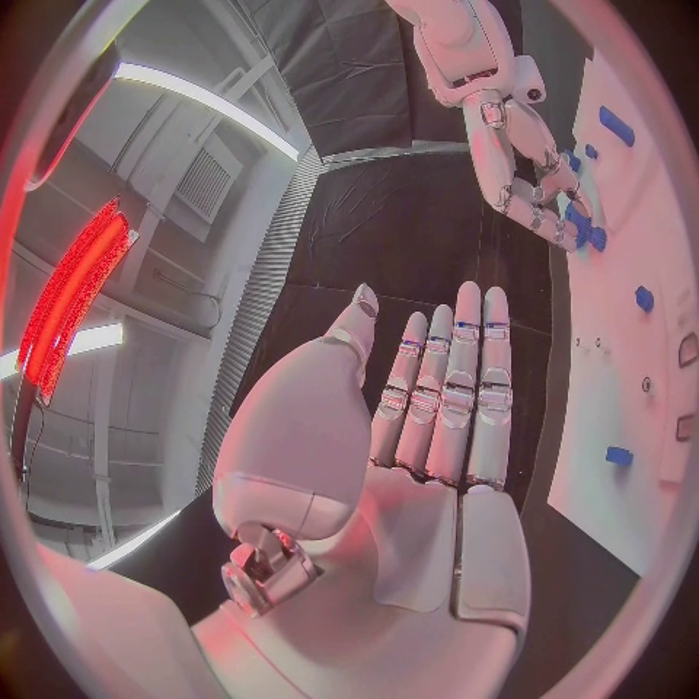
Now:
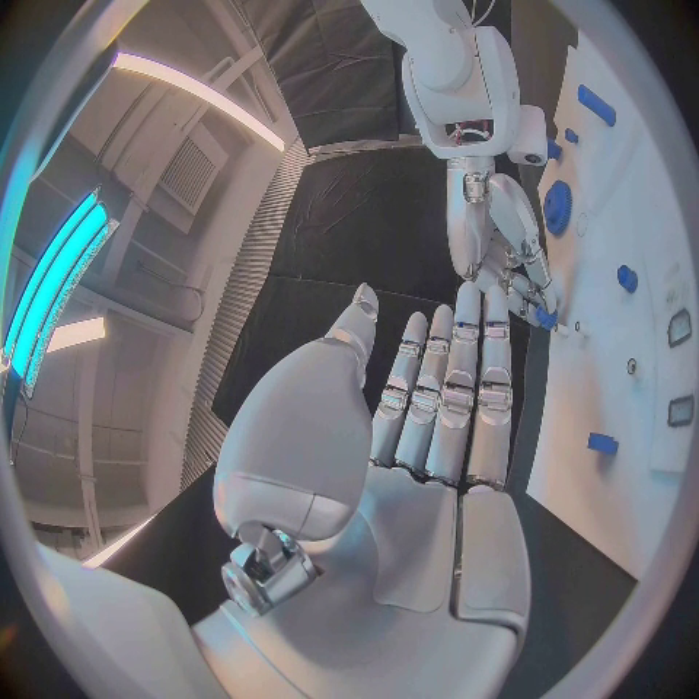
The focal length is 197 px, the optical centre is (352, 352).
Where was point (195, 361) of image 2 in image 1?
[213, 367]
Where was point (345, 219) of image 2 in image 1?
[361, 227]
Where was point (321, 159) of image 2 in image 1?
[334, 168]
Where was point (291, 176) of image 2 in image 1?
[306, 185]
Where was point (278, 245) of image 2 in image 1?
[295, 253]
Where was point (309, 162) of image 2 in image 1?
[323, 171]
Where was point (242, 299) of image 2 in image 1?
[258, 306]
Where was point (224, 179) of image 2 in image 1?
[240, 189]
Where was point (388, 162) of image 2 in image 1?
[401, 169]
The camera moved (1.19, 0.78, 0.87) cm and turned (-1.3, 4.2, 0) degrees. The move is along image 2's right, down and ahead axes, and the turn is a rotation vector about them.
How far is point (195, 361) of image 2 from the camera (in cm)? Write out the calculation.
Same point in image 1: (213, 367)
Lens distortion: too large to triangulate
Estimated depth: about 124.4 cm
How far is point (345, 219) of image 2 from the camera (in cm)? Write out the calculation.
Same point in image 1: (361, 227)
Lens distortion: too large to triangulate
Estimated depth: about 91.2 cm
